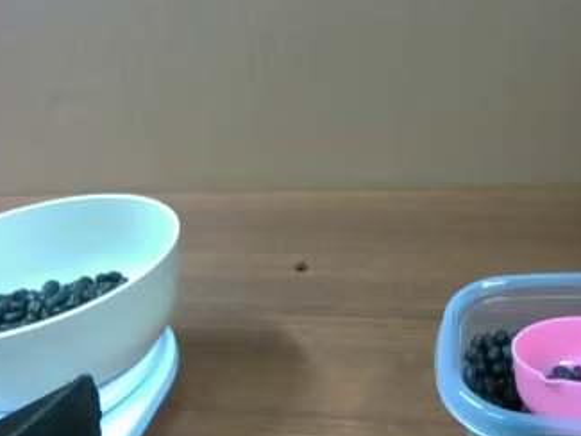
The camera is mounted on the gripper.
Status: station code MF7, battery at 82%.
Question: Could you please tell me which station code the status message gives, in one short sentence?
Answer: The station code is MF7.

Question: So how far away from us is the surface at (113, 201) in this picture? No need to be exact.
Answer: About 16 in

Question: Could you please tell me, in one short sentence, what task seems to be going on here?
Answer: Black beans seem to be being scooped or moved between containers, perhaps for weighing.

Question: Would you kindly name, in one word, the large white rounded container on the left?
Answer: Bowl

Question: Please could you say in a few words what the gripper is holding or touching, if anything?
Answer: Nothing that can be seen

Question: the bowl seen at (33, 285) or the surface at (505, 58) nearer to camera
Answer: The bowl seen at (33, 285)

